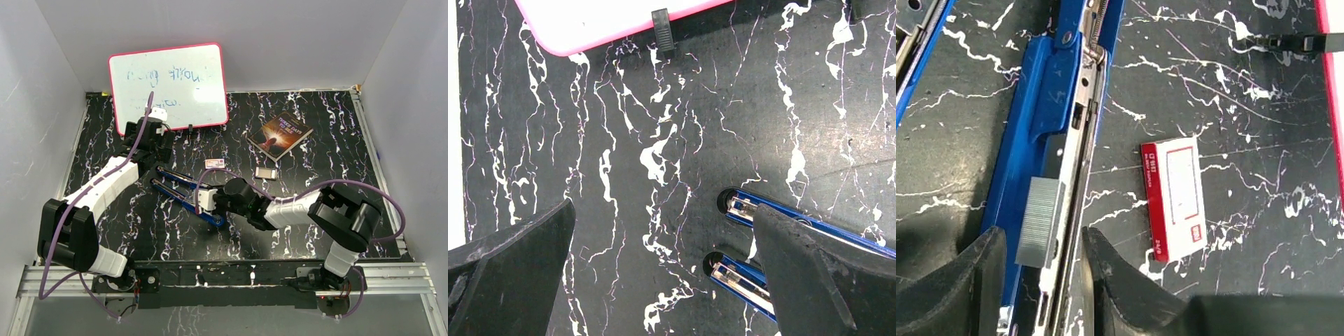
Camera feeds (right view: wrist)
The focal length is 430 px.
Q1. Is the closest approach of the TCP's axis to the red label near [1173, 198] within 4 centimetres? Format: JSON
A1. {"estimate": false}

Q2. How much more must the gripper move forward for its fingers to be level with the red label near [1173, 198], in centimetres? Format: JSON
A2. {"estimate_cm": 6.8}

